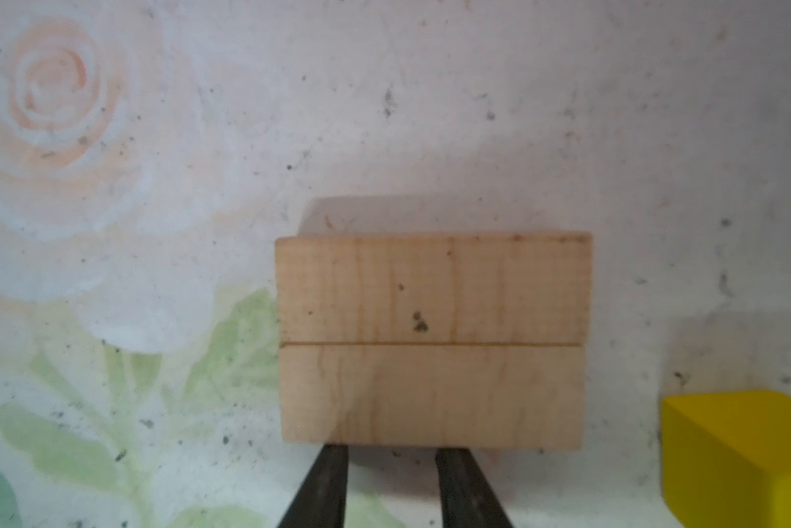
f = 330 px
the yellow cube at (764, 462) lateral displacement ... right by 7.6 cm
